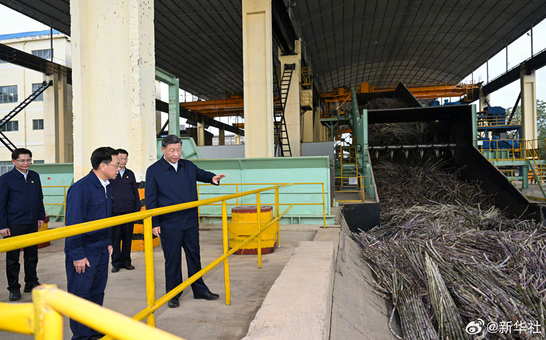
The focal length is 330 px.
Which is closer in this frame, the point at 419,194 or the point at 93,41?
the point at 93,41

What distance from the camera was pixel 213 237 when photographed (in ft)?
22.7

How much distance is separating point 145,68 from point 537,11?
23586mm

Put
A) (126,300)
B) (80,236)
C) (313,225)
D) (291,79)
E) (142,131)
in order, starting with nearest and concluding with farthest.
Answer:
(80,236) → (126,300) → (142,131) → (313,225) → (291,79)

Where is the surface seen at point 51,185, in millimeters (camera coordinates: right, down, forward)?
(-6700, 458, 10047)

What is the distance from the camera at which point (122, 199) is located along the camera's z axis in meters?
4.62

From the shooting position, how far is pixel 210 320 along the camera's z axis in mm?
3033

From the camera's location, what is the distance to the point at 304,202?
26.1ft

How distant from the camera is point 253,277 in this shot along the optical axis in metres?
4.28

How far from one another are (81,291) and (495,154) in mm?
20040

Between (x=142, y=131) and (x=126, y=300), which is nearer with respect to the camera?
(x=126, y=300)

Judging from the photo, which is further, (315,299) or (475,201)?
(475,201)

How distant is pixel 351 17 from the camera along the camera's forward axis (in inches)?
853

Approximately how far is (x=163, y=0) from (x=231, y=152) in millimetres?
8346

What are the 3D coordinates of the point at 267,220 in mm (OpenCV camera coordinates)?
(-93, 809, 5344)

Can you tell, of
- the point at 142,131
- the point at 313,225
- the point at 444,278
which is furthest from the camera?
the point at 313,225

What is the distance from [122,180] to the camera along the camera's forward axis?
468 cm

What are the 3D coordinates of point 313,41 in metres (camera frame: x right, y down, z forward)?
(2.74, -8.73, 22.56)

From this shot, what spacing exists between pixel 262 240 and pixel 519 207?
597 cm

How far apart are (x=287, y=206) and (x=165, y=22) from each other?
15.5 m

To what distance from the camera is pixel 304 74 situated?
20.5 meters

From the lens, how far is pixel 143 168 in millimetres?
5527

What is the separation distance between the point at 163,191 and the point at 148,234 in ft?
4.48
